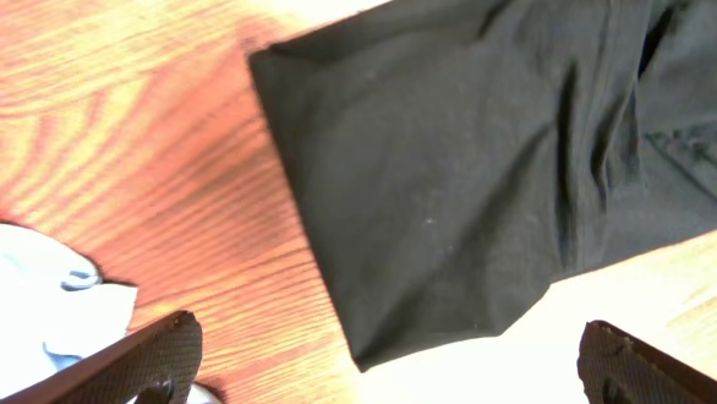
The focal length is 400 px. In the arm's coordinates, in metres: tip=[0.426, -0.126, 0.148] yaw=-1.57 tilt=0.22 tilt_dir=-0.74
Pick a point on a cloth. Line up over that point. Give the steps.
Cloth: pixel (66, 312)
Spot straight below the gripper: (354, 174)
Offset right in the image ≈ -0.167 m
Offset up in the image ≈ -0.073 m
Image right, in the arm's axes = (cos(yaw), sin(yaw)) = (cos(-1.57), sin(-1.57)) = (0.001, -1.000)
Image up, in the arm's axes = (-sin(yaw), cos(yaw)) = (1.000, 0.001)
Move = offset right × image right + offset up × image up = -0.167 × (0.001, -1.000) + (-0.073) × (1.000, 0.001) = (-0.073, 0.167) m
Goal = tip + move = (0.426, -0.126) + (-0.073, 0.167) = (0.353, 0.041) m
Length of the move = √((-0.073)² + 0.167²) = 0.182 m
Lined up to begin with (within 0.02 m)? 0.182 ≥ 0.02, so no
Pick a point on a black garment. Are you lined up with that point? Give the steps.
Black garment: pixel (526, 123)
Spot straight below the gripper: (354, 174)
Offset right in the image ≈ 0.107 m
Offset up in the image ≈ 0.031 m
Image right, in the arm's axes = (cos(yaw), sin(yaw)) = (cos(-1.57), sin(-1.57)) = (0.001, -1.000)
Image up, in the arm's axes = (-sin(yaw), cos(yaw)) = (1.000, 0.001)
Move = offset right × image right + offset up × image up = 0.107 × (0.001, -1.000) + 0.031 × (1.000, 0.001) = (0.031, -0.107) m
Goal = tip + move = (0.426, -0.126) + (0.031, -0.107) = (0.457, -0.233) m
Length of the move = √(0.031² + (-0.107)²) = 0.111 m
Lined up (within 0.02 m)? 0.111 ≥ 0.02, so no
